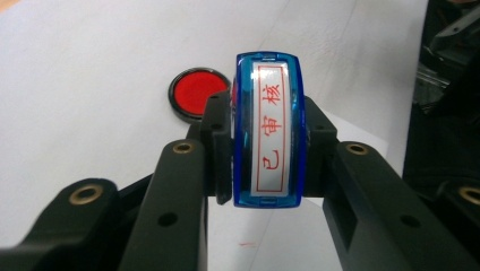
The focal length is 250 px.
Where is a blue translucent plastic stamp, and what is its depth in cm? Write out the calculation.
Position in the image: (267, 92)
Endpoints: (234, 129), (305, 129)
Size in the image = 305 − 234 = 71 px
Actual size ≈ 2.4 cm
Depth = focal length × actual size ÷ size in the image = 250 × 2.4 ÷ 71 = 8.5 cm
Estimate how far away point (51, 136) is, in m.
0.232
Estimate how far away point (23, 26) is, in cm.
29.1
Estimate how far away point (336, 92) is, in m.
0.294
